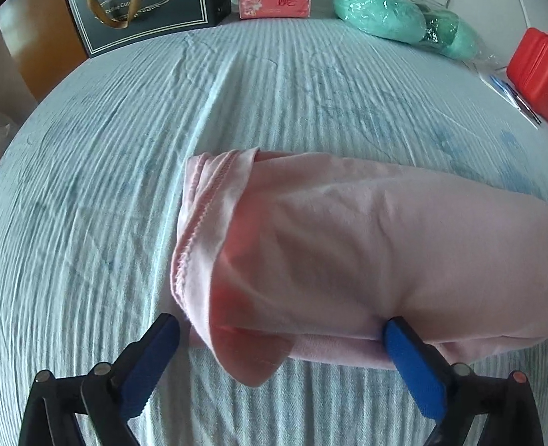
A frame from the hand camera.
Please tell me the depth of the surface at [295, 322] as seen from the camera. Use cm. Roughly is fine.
9 cm

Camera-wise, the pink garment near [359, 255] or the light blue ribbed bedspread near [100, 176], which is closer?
The pink garment

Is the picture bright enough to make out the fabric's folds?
Yes, the folds show clearly

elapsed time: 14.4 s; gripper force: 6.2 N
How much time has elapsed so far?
14.4 s

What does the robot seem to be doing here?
Folding or handling a cloth

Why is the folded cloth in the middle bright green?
It isn't green; the cloth in the middle is pale pink.

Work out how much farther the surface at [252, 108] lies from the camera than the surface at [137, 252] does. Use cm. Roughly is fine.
5 cm

